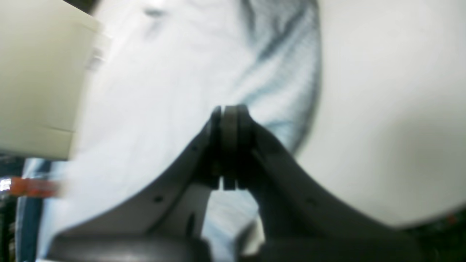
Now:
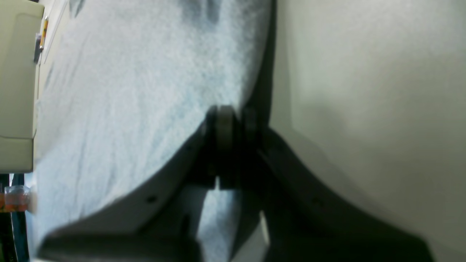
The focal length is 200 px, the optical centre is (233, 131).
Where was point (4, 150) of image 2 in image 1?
[47, 139]
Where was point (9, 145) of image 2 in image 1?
[52, 135]
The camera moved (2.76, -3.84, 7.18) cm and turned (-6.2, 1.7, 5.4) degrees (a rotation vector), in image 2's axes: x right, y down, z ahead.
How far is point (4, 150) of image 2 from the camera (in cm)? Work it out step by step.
Same point in image 1: (47, 139)
Lens distortion: too large to triangulate
Depth by eye ≈ 54.3 cm
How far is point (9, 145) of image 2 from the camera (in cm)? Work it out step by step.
Same point in image 1: (52, 135)
Lens distortion: too large to triangulate
Depth by eye ≈ 55.2 cm
